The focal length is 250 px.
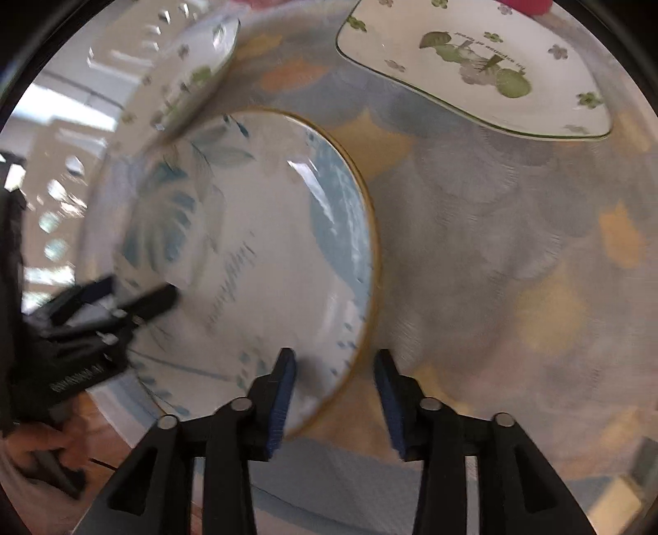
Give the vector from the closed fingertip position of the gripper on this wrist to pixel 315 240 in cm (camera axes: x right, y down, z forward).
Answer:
(-0.9, -6.2, 0.0)

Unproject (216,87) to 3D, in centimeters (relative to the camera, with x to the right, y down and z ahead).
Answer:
(-11.2, -19.7, 16.8)

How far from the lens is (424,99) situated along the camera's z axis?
11.9 centimetres

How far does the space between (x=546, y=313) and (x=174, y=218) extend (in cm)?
25.5

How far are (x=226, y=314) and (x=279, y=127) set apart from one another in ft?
0.39

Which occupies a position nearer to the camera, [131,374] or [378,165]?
[378,165]

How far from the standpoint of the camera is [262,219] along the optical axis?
0.14 m

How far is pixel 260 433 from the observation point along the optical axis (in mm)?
67

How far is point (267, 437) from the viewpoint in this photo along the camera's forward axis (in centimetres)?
6.6

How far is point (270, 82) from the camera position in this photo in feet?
0.49

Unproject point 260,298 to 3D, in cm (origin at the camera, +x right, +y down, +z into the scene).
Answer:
(-4.2, 0.5, 14.6)

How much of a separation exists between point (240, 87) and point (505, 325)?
0.867ft

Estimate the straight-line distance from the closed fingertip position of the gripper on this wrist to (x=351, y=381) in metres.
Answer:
0.01

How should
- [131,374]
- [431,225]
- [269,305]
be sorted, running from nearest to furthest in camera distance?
[431,225] < [269,305] < [131,374]

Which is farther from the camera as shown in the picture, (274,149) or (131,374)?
(131,374)

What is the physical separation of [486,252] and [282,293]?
0.11 meters

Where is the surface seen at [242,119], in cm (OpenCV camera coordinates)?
(-5.5, -10.5, 12.3)

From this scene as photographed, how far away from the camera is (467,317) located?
11.4 cm

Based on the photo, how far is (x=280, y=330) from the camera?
0.14 m

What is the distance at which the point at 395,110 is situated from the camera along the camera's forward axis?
0.12 meters

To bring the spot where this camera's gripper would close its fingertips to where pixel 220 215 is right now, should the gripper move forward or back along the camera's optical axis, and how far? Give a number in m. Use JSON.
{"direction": "forward", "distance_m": 0.023}

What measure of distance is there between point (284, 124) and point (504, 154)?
0.13 meters

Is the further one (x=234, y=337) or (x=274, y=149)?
(x=234, y=337)

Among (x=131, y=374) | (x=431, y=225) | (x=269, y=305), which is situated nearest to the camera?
(x=431, y=225)

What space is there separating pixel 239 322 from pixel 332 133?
0.13 meters

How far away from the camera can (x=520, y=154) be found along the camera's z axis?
4.07 inches

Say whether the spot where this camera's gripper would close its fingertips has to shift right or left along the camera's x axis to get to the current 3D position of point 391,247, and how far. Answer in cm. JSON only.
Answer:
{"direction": "right", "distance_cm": 2.9}
